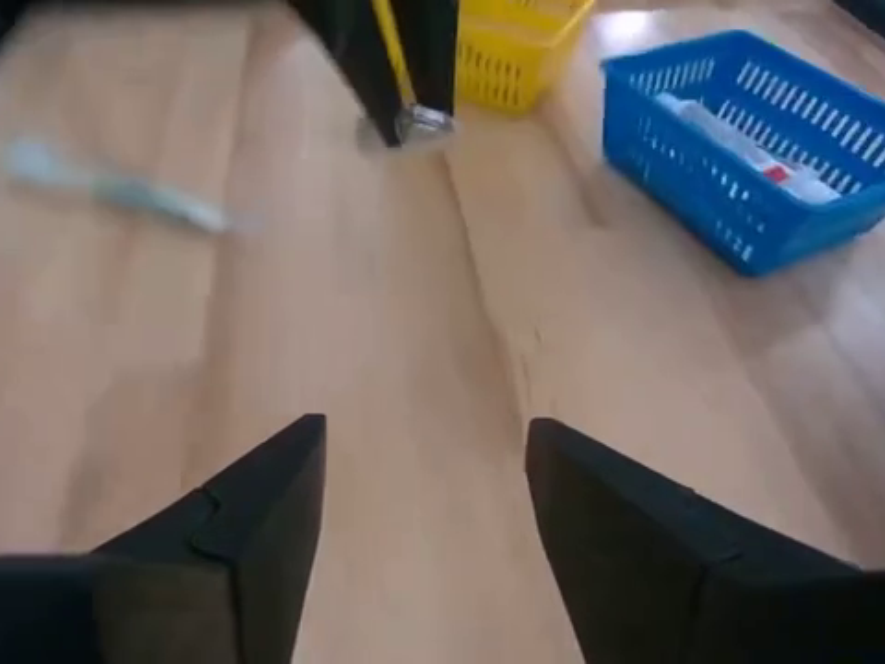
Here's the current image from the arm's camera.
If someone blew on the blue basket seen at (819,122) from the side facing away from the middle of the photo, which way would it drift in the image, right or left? Left
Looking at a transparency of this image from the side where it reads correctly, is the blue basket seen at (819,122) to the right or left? Right
